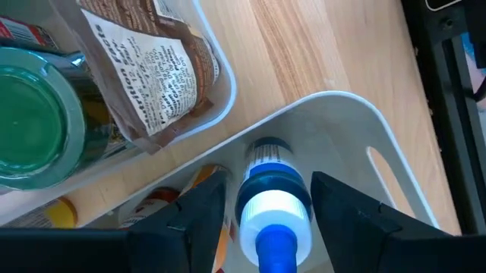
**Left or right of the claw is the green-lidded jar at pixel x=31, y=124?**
left

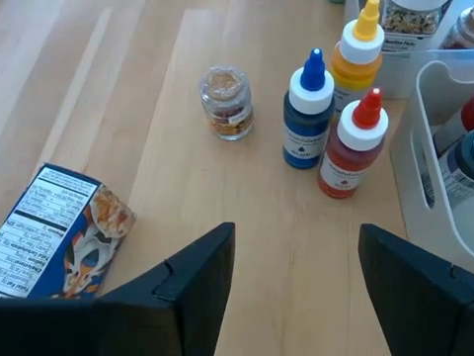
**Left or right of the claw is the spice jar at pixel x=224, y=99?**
left

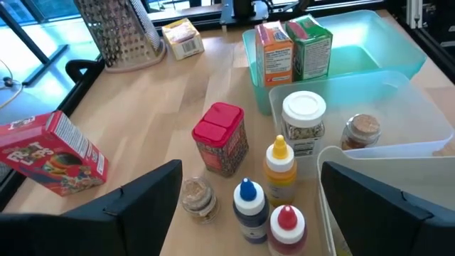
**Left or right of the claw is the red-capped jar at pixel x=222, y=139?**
left

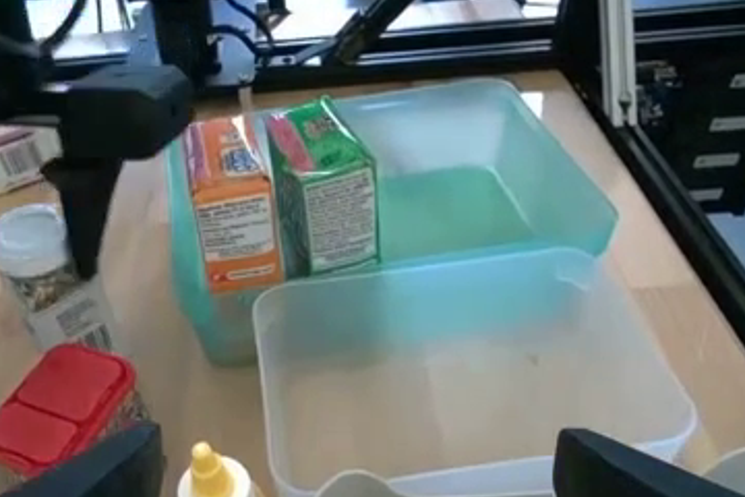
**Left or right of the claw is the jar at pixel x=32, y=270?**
left

